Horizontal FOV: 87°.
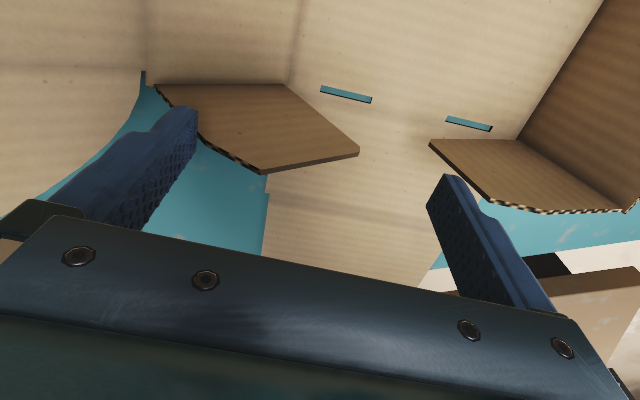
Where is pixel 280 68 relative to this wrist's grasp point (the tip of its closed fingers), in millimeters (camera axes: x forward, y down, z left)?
(54, -63, 25)

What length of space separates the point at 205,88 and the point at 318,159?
2.99 inches

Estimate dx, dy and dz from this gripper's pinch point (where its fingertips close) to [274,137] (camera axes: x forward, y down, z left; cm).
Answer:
(0.6, -1.2, 2.2)

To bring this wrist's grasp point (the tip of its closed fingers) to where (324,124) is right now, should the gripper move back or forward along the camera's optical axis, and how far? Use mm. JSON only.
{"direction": "forward", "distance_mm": 32}

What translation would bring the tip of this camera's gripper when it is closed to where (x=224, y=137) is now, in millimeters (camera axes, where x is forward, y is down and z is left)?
(-6, -10, 42)

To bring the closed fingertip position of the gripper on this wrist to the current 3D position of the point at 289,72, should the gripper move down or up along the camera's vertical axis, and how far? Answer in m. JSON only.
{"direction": "up", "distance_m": 0.063}

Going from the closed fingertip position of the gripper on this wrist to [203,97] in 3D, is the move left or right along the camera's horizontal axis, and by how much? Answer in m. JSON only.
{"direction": "left", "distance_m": 0.059}

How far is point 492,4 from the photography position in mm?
191

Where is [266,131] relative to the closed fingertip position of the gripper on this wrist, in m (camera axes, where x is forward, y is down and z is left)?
(0.008, -0.015, 0.026)

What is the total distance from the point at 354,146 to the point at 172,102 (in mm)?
90

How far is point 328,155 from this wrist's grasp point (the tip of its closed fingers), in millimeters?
9

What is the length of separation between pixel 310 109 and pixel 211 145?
0.07 m

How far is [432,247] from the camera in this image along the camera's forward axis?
0.995 feet

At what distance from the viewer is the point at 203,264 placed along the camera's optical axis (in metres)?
0.06

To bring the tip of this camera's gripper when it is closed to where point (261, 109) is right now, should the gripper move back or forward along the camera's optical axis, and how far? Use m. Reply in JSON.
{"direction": "forward", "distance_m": 0.025}

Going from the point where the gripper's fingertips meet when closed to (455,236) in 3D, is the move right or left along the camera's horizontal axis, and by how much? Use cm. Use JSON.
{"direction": "right", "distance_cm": 5.2}

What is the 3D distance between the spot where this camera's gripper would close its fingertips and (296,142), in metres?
0.02

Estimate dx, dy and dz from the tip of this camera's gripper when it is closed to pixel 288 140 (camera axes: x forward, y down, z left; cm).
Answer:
(0.8, -1.1, 1.6)

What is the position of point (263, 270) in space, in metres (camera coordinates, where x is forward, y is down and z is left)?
(0.064, 0.013, 0.011)

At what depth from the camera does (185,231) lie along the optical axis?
291 mm
